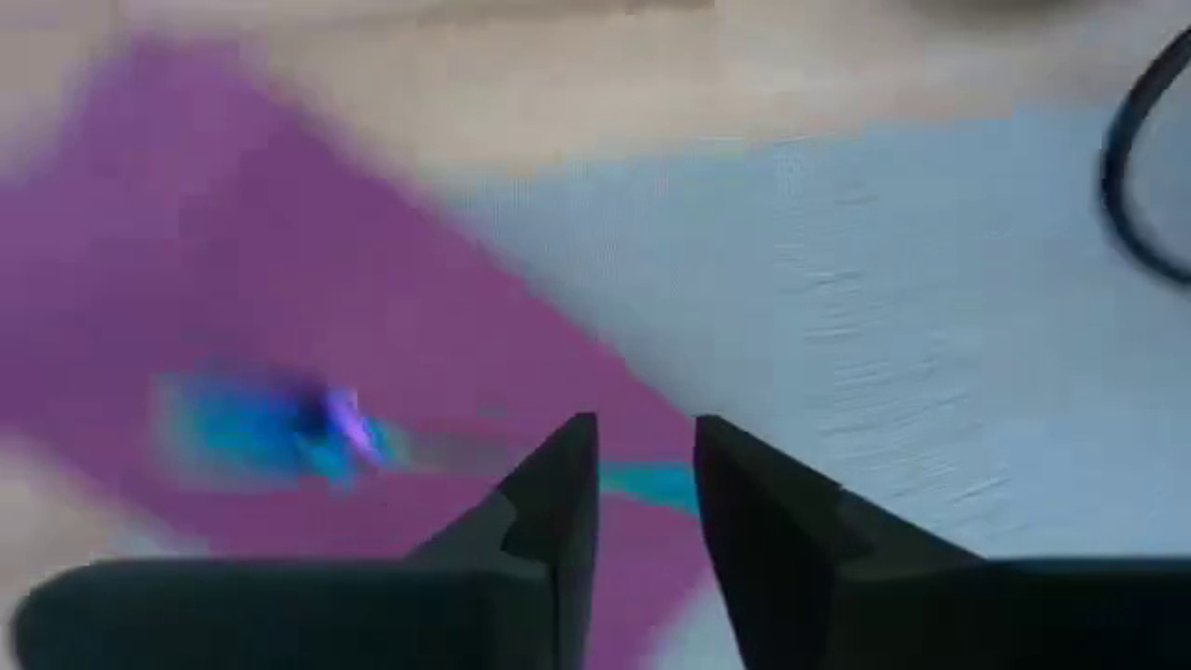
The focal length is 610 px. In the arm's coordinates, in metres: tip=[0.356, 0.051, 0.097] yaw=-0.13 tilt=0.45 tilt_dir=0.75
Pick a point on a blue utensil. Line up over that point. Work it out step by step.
Blue utensil: pixel (261, 419)
Going straight down, the gripper lands at: (547, 397)
Gap right in the image ≈ -0.087 m
Gap up in the image ≈ -0.004 m
Image right, in the arm's axes = (cos(yaw), sin(yaw)) = (cos(-0.13), sin(-0.13)) = (0.992, -0.130)
Image up, in the arm's axes = (-sin(yaw), cos(yaw)) = (0.130, 0.992)
Move = gap right * image right + gap up * image up = -0.087 * (0.992, -0.130) + (-0.004) * (0.130, 0.992) = (-0.087, 0.007) m
New position = tip + move = (0.356, 0.051) + (-0.087, 0.007) = (0.269, 0.058) m
Length of the move = sqrt((-0.087)^2 + 0.007^2) = 0.087 m
Already lined up (within 0.02 m)? 0.087 >= 0.02, so no
